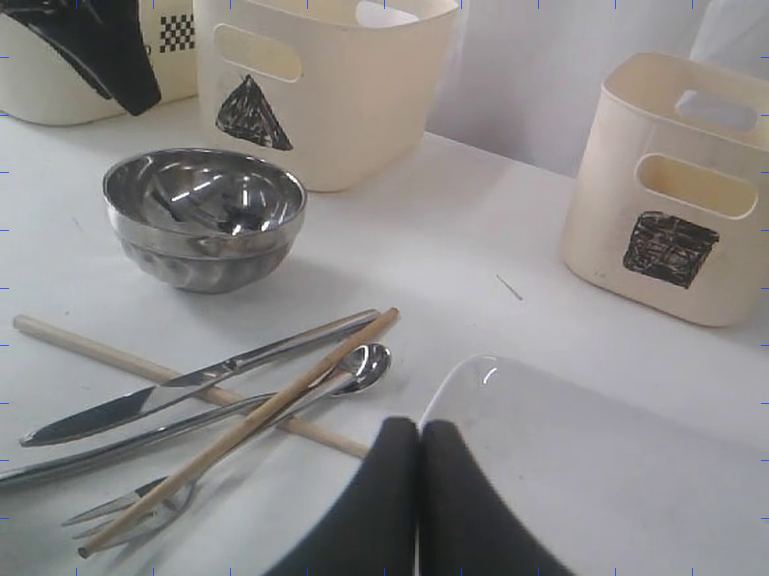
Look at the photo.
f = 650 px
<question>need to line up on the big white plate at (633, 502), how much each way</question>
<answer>right: 11.3 cm / down: 15.2 cm</answer>
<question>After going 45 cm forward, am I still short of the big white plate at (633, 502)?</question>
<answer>nope</answer>
